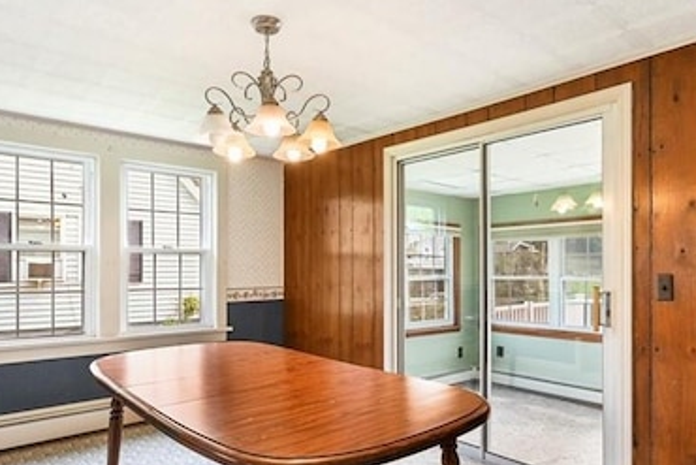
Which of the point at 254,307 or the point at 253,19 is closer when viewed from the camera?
the point at 253,19

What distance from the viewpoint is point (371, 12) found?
6.95 ft

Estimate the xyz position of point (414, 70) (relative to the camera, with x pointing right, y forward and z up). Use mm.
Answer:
(347, 2758, 836)

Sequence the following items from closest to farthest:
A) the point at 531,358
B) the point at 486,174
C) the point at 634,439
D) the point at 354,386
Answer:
the point at 354,386, the point at 634,439, the point at 486,174, the point at 531,358

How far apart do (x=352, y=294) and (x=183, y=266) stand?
4.76 feet

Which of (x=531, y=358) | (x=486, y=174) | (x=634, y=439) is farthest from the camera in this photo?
(x=531, y=358)

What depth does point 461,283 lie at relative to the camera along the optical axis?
12.8 ft

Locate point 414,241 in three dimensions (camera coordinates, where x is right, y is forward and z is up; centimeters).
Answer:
(51, 398, -9)

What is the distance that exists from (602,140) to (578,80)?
0.35m

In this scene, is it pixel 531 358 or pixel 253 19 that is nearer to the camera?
pixel 253 19

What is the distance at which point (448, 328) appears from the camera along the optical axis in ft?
13.1

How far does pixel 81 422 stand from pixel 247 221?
2036 millimetres

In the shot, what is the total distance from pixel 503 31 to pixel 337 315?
8.52 ft

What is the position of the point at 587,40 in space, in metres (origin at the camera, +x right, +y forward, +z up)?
(1.09, 2.43, 0.86)

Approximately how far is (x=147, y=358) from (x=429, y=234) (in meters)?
2.34

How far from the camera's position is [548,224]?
3.87m

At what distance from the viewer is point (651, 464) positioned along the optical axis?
95.9 inches

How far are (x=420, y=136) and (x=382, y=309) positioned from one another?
1.29 meters

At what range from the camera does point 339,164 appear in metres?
4.30

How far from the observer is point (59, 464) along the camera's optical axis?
301cm

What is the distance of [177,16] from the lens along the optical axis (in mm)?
2110

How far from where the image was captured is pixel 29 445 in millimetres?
3288
